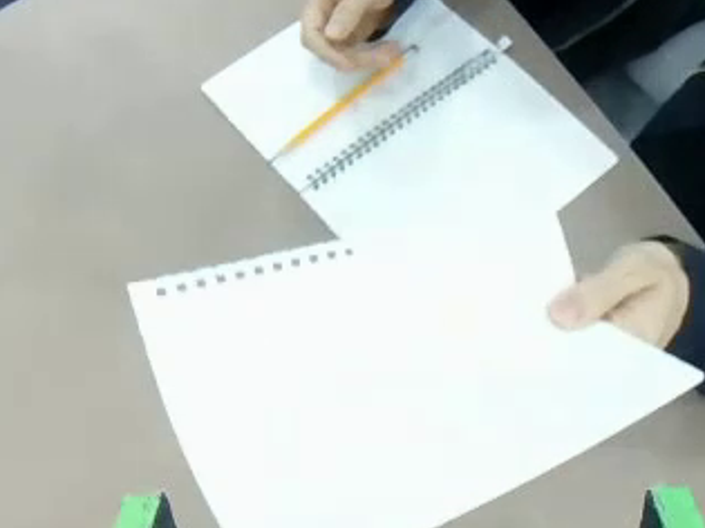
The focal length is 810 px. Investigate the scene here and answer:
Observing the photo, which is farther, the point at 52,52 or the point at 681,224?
the point at 52,52

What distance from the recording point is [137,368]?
57.1 cm

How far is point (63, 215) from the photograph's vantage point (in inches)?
24.74

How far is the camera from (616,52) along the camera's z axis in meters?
0.688

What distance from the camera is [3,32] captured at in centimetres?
71.9

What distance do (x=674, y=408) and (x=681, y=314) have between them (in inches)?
4.02

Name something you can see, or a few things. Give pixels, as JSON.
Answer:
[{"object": "paper", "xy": [392, 399]}]

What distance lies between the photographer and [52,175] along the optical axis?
2.118ft

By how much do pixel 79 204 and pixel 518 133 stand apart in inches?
13.88

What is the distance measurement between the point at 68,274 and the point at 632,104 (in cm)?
50.9

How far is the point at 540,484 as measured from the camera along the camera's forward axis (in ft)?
1.682

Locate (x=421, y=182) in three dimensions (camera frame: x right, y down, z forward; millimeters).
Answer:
(51, -62, 609)

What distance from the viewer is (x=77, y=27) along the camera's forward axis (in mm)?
709

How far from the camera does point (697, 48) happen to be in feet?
2.026

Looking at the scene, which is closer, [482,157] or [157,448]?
[157,448]

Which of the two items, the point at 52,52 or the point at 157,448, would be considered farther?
the point at 52,52

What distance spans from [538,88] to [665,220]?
0.493 ft

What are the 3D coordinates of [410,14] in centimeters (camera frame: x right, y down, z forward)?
(4.5, -21.5, 67.7)
